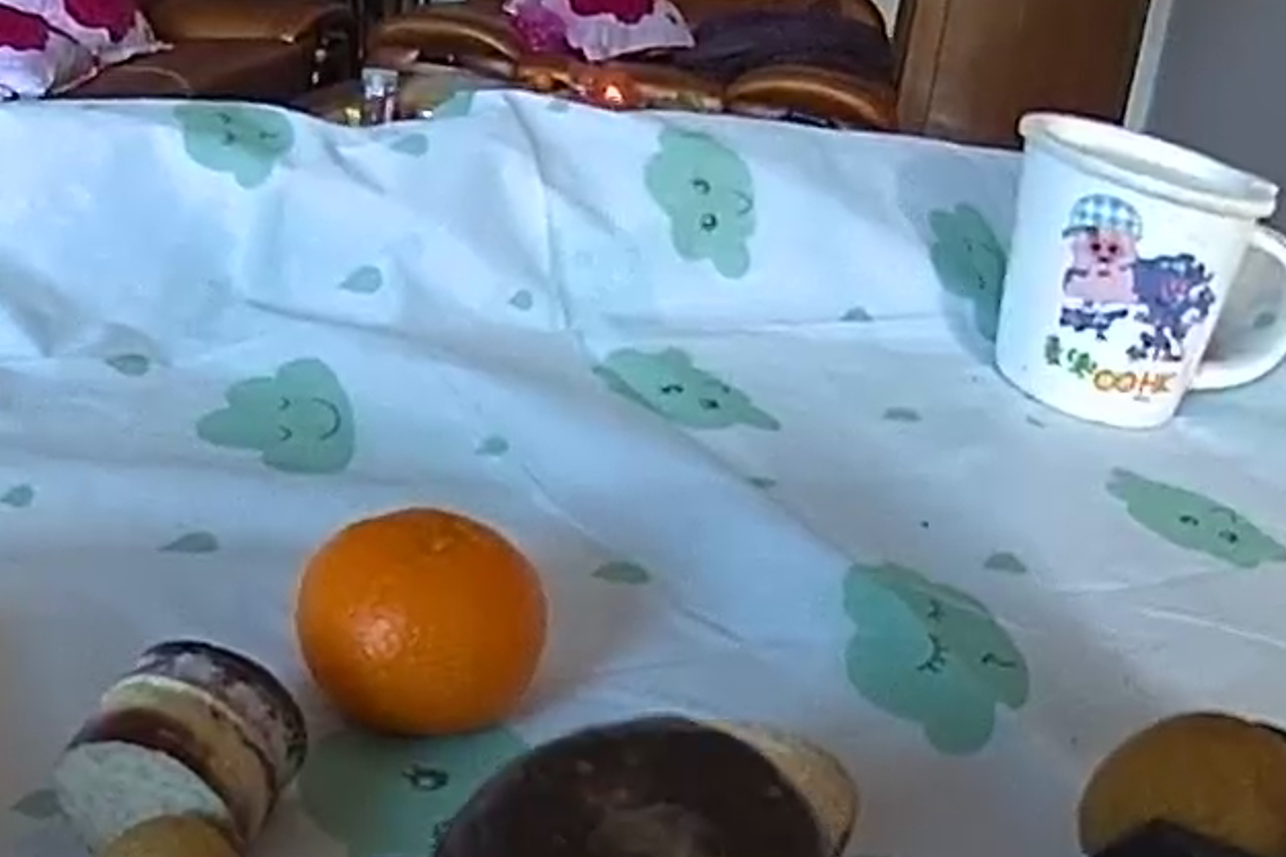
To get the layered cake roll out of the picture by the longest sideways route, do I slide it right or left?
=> right
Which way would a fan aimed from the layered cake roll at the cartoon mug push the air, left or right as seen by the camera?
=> right
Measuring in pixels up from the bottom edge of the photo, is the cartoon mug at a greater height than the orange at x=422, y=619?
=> yes
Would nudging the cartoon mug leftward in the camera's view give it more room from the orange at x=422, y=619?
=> no
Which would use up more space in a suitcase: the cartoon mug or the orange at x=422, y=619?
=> the cartoon mug
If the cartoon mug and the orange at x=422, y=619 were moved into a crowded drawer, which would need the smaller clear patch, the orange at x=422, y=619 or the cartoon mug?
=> the orange
